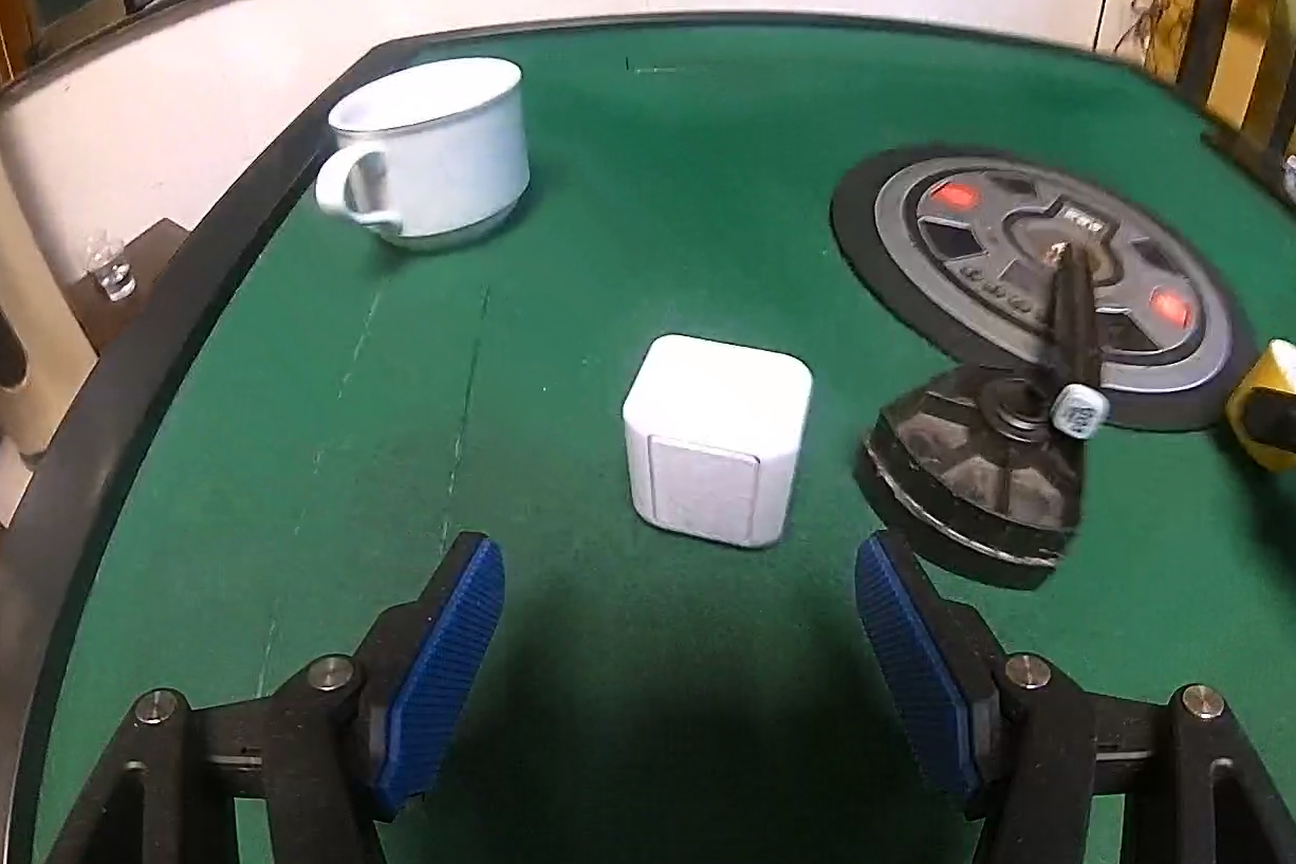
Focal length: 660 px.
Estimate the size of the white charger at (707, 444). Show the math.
Actual size: about 4.6 cm
Edges: (690, 534), (728, 344)
Size in pixels = sqrt((728 - 690)^2 + (534 - 344)^2) = 194 px
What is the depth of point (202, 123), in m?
1.036
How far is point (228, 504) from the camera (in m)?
0.164
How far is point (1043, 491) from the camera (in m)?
0.143
